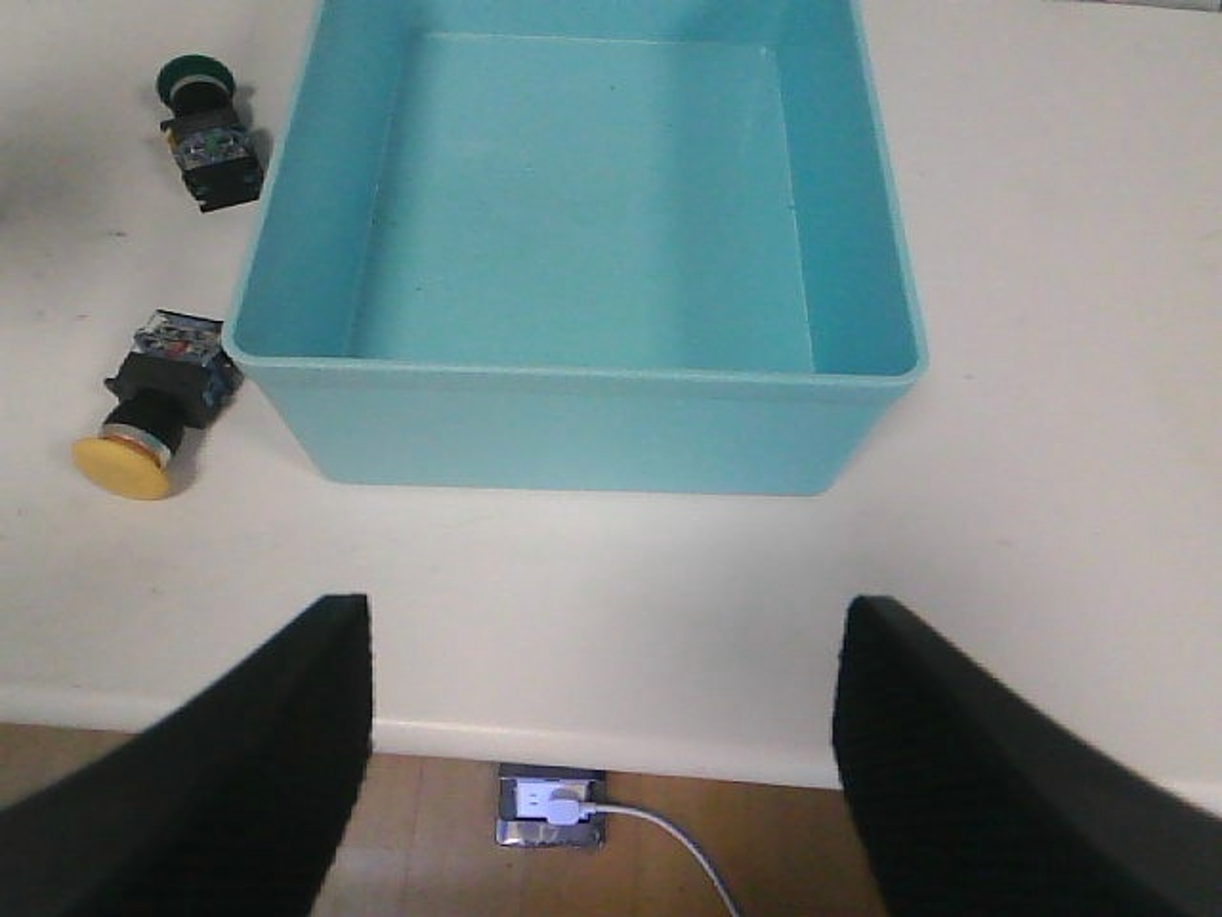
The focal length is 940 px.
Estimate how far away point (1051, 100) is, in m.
0.546
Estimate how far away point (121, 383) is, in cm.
39.3
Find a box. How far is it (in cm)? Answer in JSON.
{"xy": [579, 243], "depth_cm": 47.4}
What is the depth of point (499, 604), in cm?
38.0
